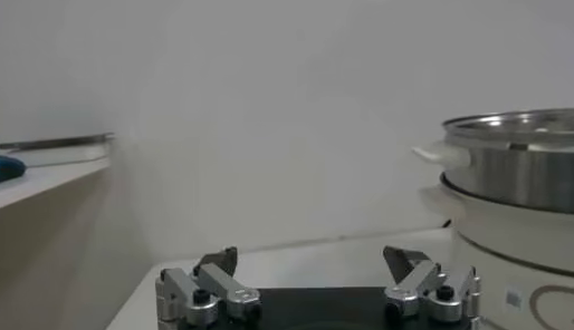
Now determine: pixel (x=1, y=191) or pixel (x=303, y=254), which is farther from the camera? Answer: Pixel (x=303, y=254).
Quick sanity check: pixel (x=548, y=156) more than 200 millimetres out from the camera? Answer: Yes.
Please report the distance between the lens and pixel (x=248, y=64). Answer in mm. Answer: 650 millimetres.
